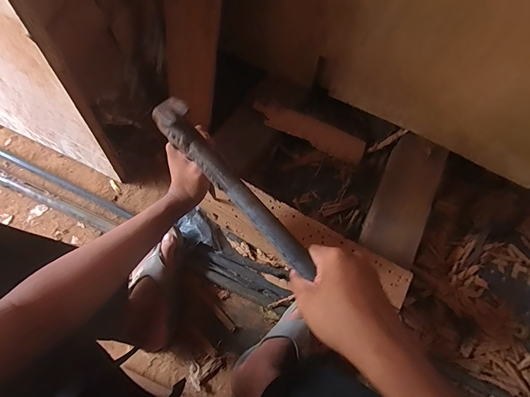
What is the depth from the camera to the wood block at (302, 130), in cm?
80.7
